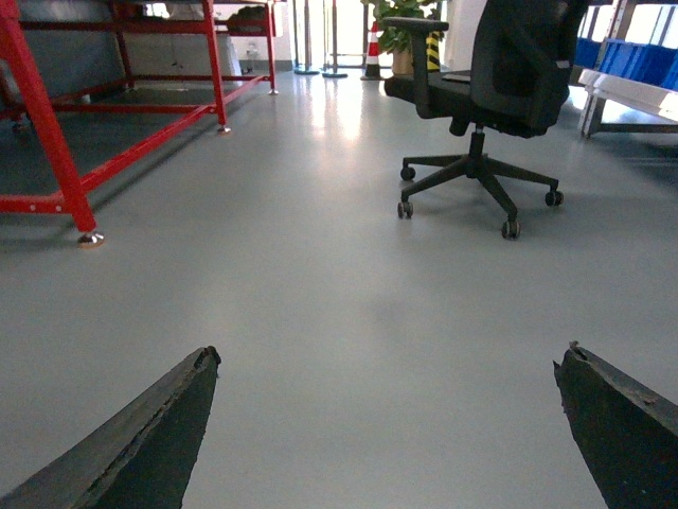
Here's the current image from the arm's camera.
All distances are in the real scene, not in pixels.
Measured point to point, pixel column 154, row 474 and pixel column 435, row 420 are 31.1 inches apart.
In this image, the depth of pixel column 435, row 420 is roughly 31.4 inches.
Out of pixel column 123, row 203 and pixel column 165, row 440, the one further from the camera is pixel column 123, row 203.
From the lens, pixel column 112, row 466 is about 2.7 inches away.
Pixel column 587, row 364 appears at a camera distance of 3.4 inches.
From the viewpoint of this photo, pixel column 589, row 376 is 3.3 inches away.
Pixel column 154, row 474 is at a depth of 3.1 inches.
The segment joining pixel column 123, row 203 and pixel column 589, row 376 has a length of 72.4 inches.
